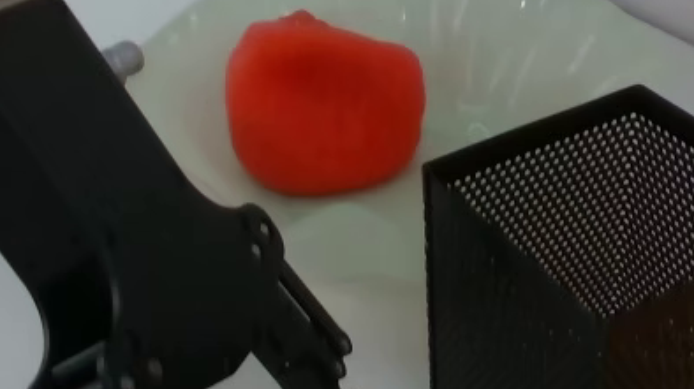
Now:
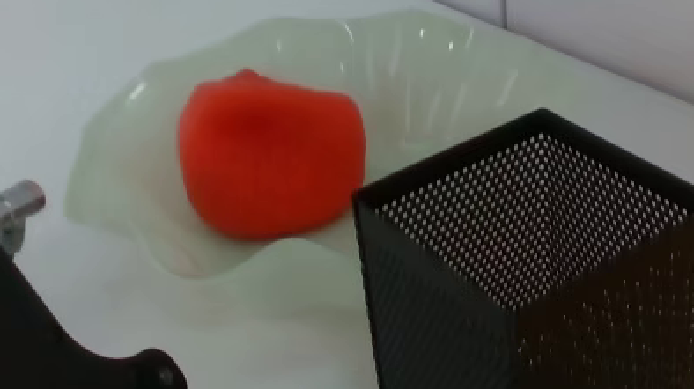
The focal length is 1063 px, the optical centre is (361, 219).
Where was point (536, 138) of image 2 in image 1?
[628, 117]
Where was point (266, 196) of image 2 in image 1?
[316, 151]
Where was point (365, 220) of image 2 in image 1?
[435, 196]
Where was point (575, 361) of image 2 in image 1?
[663, 377]
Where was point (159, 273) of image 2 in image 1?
hidden
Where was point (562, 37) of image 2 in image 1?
[640, 2]
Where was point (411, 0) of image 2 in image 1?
out of view
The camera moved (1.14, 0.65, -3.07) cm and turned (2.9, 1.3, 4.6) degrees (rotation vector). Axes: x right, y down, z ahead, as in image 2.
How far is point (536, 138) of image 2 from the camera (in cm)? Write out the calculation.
Same point in image 1: (628, 117)
Lens distortion: small
Without the rotation = (628, 117) rotated by (-2.9, -1.3, -4.6) degrees = (595, 152)
Parallax in x = 595 - 536 = 59 px
Pixels from centre = 595 - 361 = 234 px
Depth = (focal length × move right - pixels from centre × move ahead) / parallax = (1063 × 1.14 - 234 × (-3.07)) / 59 = (1211.82 - (-718.38)) / 59 = 1930.2 / 59 = 32.7 cm
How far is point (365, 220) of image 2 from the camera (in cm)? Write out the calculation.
Same point in image 1: (435, 196)
Lens distortion: small
Without the rotation = (435, 196) rotated by (-2.9, -1.3, -4.6) degrees = (411, 245)
Parallax in x = 411 - 365 = 46 px
Pixels from centre = 411 - 361 = 50 px
Depth = (focal length × move right - pixels from centre × move ahead) / parallax = (1063 × 1.14 - 50 × (-3.07)) / 46 = (1211.82 - (-153.5)) / 46 = 1365.32 / 46 = 29.7 cm
